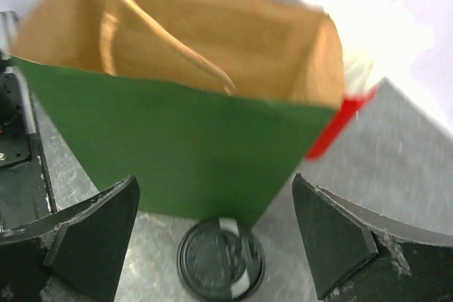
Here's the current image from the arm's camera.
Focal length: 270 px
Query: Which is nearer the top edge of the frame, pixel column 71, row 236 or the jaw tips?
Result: The jaw tips are closer to the top edge than pixel column 71, row 236.
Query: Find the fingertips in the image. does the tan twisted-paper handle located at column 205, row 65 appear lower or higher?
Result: In the image, the tan twisted-paper handle located at column 205, row 65 appears higher than the fingertips.
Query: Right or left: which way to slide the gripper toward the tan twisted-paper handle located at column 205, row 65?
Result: Left for the tan twisted-paper handle located at column 205, row 65.
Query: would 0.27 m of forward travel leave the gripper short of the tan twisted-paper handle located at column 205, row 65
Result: no
